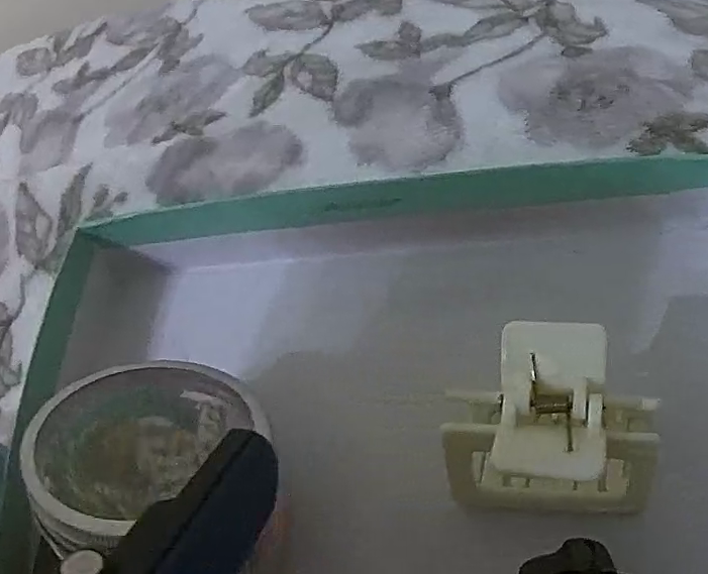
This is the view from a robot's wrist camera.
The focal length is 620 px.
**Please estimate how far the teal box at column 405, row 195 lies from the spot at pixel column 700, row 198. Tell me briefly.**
Looks like 3.7 inches.

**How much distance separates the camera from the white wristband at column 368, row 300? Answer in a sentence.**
I can't spot any white wristband.

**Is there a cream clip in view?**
Yes.

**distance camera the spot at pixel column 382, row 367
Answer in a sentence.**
The depth is 7.4 inches.

